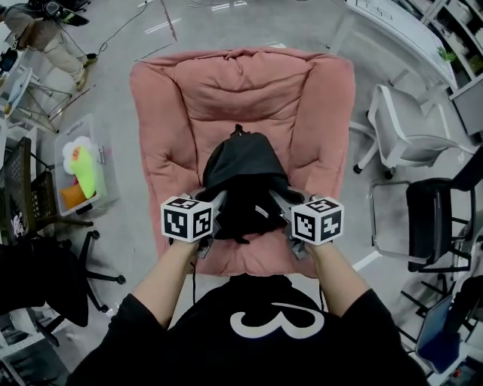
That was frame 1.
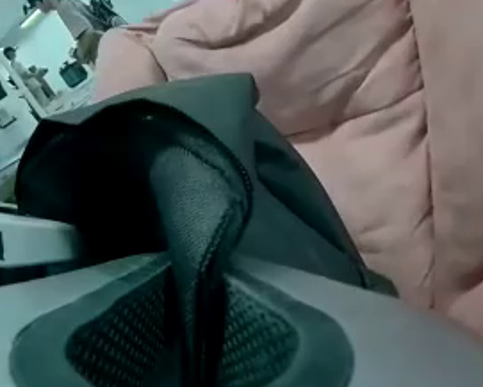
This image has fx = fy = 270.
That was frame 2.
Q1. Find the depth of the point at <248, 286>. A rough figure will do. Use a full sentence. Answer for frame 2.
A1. The estimated depth of the point at <248, 286> from the camera is 9 cm.

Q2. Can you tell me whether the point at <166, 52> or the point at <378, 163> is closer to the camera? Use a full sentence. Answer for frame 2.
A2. Between the point at <166, 52> and the point at <378, 163>, the one more in the foreground is the point at <378, 163>.

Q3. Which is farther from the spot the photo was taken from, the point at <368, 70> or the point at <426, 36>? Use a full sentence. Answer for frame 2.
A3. Of the point at <368, 70> and the point at <426, 36>, the one with the larger depth is the point at <368, 70>.

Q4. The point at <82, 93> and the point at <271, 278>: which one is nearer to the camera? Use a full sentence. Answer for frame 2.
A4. From the camera's viewpoint, the closer of the point at <82, 93> and the point at <271, 278> is the point at <271, 278>.

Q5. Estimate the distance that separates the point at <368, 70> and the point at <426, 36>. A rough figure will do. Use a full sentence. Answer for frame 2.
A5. The point at <368, 70> and the point at <426, 36> sit about 7 cm from each other.

